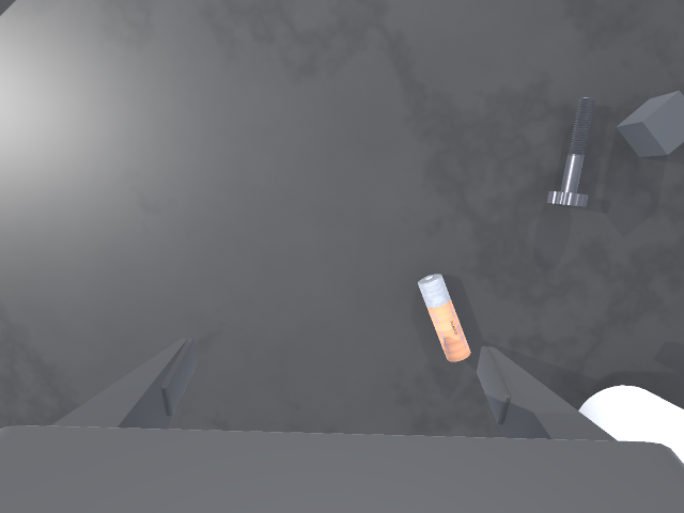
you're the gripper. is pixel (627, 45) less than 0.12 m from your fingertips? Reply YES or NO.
NO

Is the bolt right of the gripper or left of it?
right

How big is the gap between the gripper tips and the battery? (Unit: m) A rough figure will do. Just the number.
0.10

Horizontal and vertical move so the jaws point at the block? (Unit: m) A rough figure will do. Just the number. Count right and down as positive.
(0.16, -0.07)

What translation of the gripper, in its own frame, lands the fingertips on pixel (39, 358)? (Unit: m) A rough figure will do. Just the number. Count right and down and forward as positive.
(-0.19, 0.07, 0.09)

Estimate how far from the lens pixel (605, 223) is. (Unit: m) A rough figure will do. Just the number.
0.24

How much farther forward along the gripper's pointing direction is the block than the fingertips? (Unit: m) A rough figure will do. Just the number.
0.10

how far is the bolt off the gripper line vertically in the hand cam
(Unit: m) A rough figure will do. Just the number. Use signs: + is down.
-0.05

